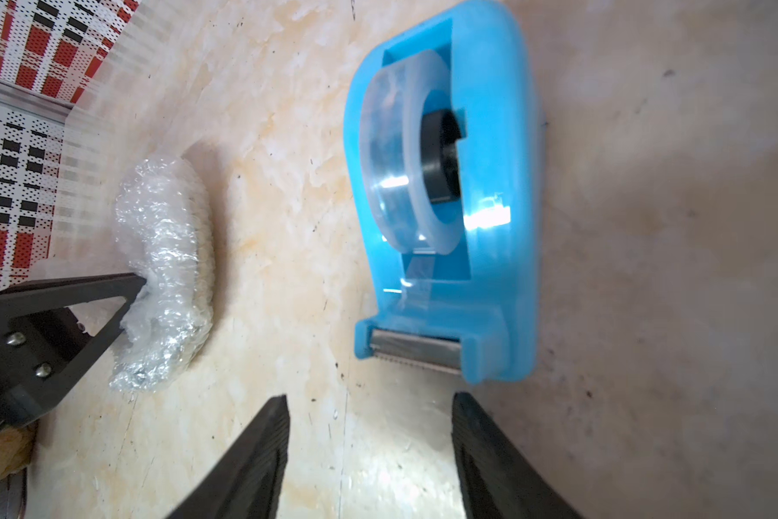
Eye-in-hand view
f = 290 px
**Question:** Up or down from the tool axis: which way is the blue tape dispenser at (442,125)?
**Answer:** Go up.

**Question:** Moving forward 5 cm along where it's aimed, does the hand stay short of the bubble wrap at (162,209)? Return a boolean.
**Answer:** True

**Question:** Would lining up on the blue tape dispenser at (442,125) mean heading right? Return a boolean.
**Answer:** True

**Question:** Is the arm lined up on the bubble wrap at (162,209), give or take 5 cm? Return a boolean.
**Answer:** False

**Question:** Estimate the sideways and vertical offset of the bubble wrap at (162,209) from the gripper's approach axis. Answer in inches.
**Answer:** Move the gripper 5.1 in to the left and 1.2 in up.

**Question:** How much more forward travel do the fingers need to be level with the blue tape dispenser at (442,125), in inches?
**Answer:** Around 0.8 in to go.

